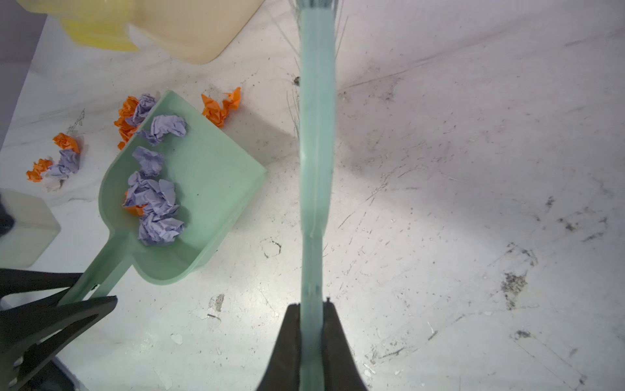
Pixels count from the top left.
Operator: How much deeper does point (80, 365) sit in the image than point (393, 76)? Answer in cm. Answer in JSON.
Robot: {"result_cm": 7.5}
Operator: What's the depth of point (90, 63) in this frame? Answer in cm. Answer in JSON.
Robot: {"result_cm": 34.9}
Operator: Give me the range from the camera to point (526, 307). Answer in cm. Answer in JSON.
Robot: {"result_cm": 17.5}
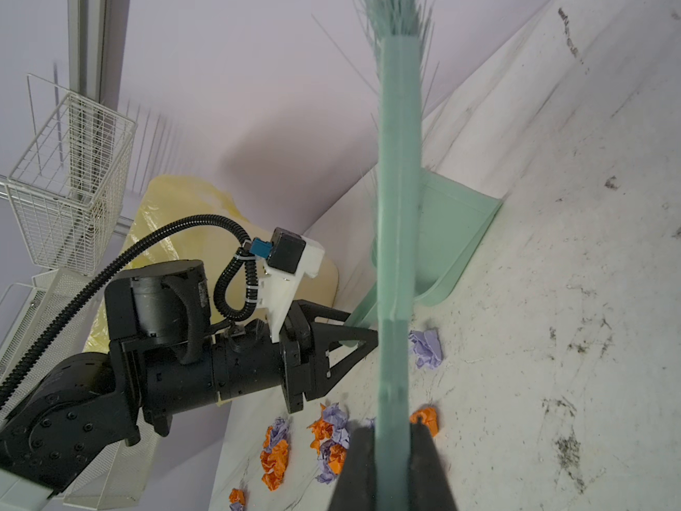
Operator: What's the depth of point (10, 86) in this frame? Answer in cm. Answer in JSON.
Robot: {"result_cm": 56.9}
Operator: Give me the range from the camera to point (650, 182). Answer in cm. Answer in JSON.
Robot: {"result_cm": 19.9}
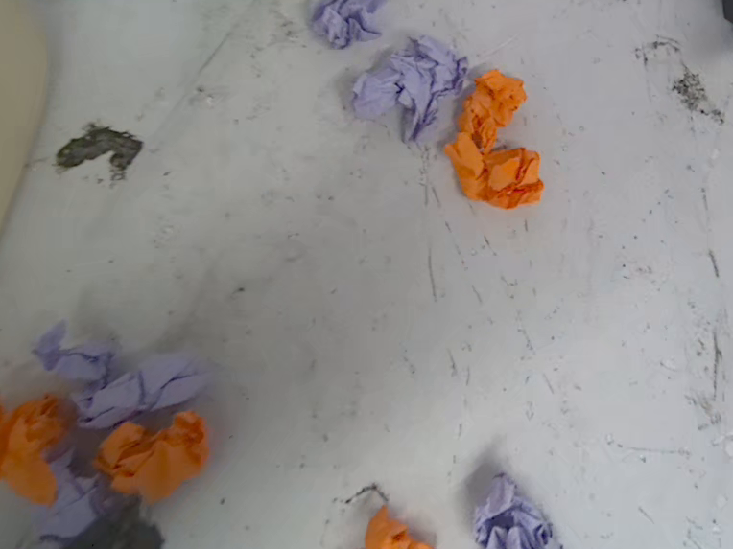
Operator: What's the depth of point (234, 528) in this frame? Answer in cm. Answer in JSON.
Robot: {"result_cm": 25.1}
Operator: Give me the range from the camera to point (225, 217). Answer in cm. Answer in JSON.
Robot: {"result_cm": 27.4}
